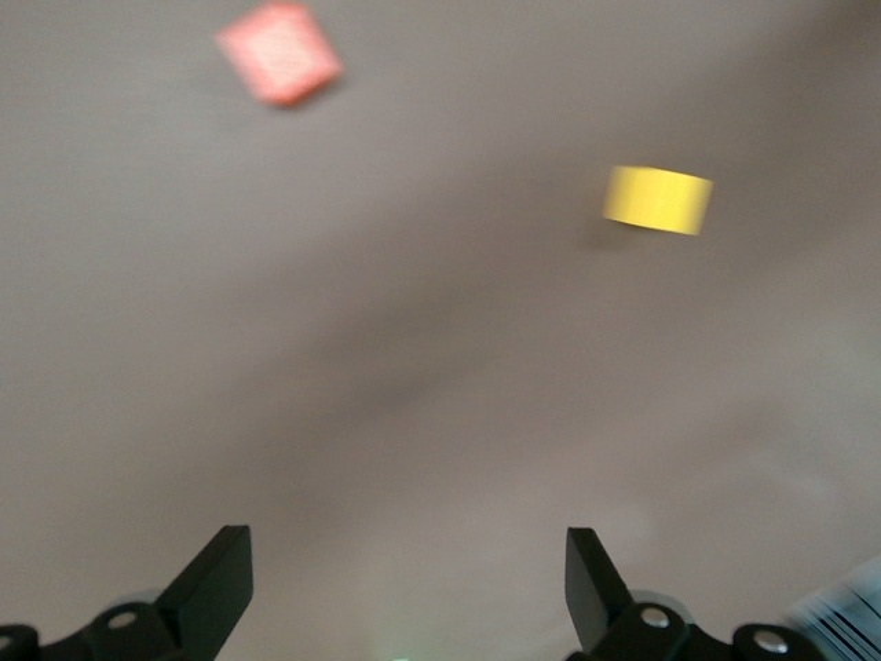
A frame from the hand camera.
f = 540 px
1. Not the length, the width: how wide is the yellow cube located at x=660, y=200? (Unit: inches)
My estimate is 2.1 in.
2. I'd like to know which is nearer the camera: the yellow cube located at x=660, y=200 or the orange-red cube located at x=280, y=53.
Closer: the orange-red cube
